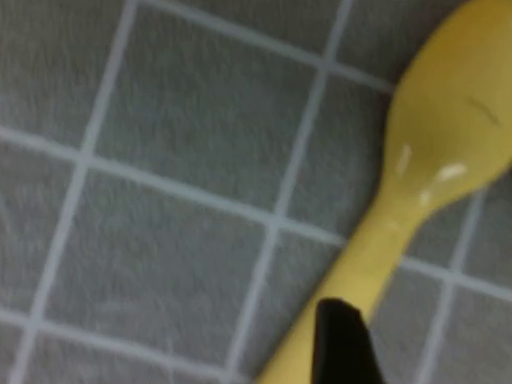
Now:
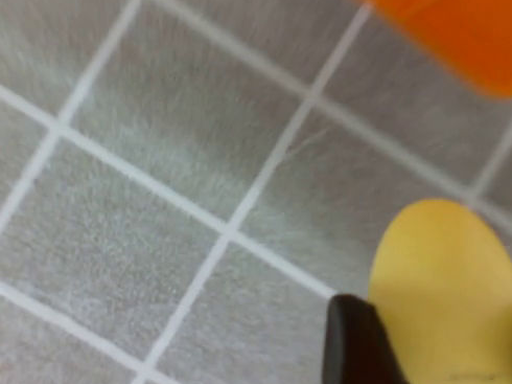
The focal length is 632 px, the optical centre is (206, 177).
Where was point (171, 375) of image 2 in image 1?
[114, 164]
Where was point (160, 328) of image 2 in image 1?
[90, 120]
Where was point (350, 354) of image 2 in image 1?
on the gripper
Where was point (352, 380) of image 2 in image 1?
on the gripper
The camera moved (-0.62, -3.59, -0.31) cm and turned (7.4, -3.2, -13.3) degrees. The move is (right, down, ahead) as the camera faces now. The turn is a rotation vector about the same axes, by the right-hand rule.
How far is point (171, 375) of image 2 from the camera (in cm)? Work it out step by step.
Same point in image 1: (114, 164)
Lens distortion: small
Without the rotation = (114, 164) rotated by (-7.4, 3.2, 13.3) degrees = (145, 228)
Disparity in y = 228 - 375 = -147 px
Pixels from centre = 228 - 177 = 51 px
Depth = (focal length · move down - pixels from centre · move ahead) / disparity = (632 · (-3.59) - 51 · (-0.31)) / (-147) = (-2268.88 - (-15.81)) / (-147) = -2253.07 / (-147) = 15.3 cm
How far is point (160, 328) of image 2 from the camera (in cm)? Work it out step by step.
Same point in image 1: (90, 120)
Lens distortion: small
Without the rotation = (90, 120) rotated by (-7.4, 3.2, 13.3) degrees = (133, 180)
Disparity in y = 180 - 328 = -148 px
Pixels from centre = 180 - 177 = 3 px
Depth = (focal length · move down - pixels from centre · move ahead) / disparity = (632 · (-3.59) - 3 · (-0.31)) / (-148) = (-2268.88 - (-0.93)) / (-148) = -2267.95 / (-148) = 15.3 cm
